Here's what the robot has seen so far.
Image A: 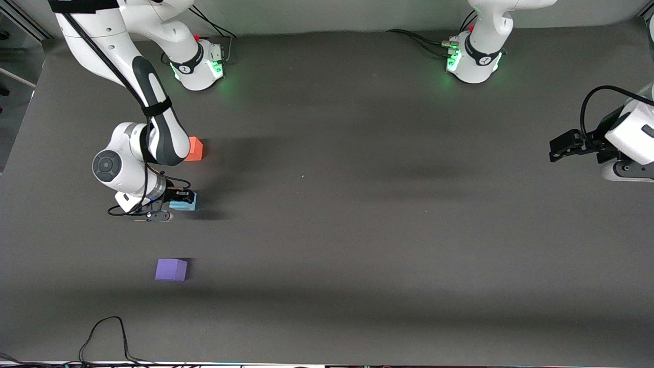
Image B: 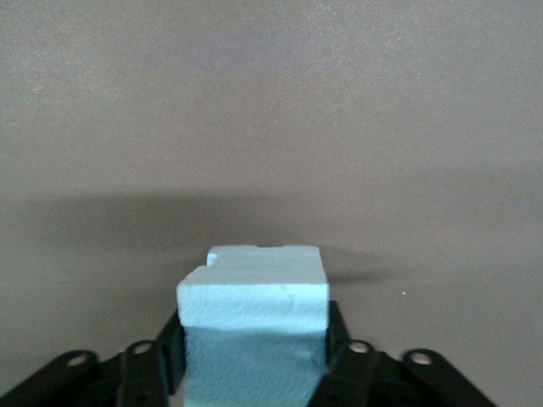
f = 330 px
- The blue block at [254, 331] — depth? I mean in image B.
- 12.9 centimeters
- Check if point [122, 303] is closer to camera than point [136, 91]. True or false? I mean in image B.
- False
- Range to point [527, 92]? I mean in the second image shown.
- 17.0 centimeters
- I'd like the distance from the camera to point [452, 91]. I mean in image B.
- 17.0 centimeters
